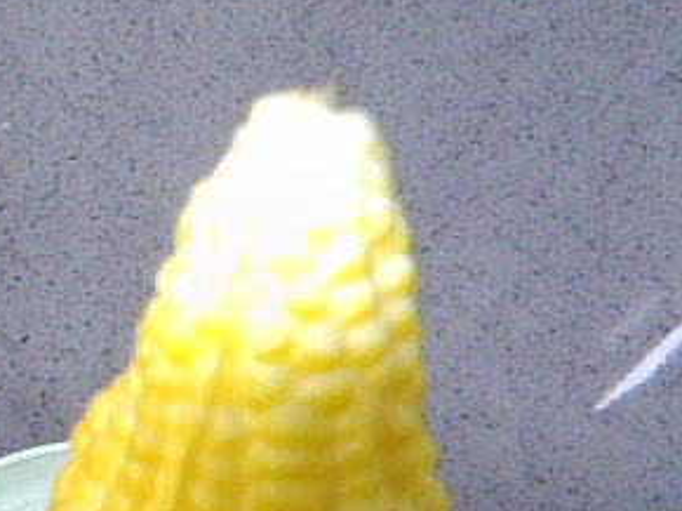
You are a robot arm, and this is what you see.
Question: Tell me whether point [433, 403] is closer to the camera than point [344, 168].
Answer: no

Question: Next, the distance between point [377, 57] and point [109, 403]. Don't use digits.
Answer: four hundred thirty millimetres

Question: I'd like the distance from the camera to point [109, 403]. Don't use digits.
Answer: one hundred one millimetres

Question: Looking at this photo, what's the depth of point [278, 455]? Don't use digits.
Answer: ninety millimetres

